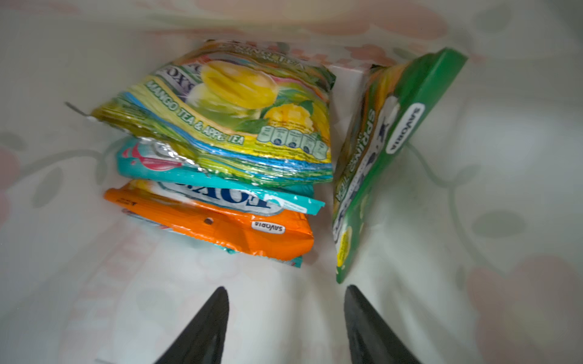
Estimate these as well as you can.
**If the photo is rotated 90 degrees clockwise, which ends up farther left: the teal-pink pouch @ 217,186 or the stacked green-yellow glossy pouch @ 233,116?**
the teal-pink pouch

**Sweeping the orange pouch @ 221,230 away from the darker green pouch @ 391,151 means moving it which way in the image, left or right?**
left

**Compared with the teal-pink pouch @ 217,186, does the stacked green-yellow glossy pouch @ 233,116 have more room between it and the photo's top edge?**
no

**If the aim is to nudge the teal-pink pouch @ 217,186 so it ends up further from the darker green pouch @ 391,151, should the gripper contact the teal-pink pouch @ 217,186 on its left or right side from the camera's perspective?**
right

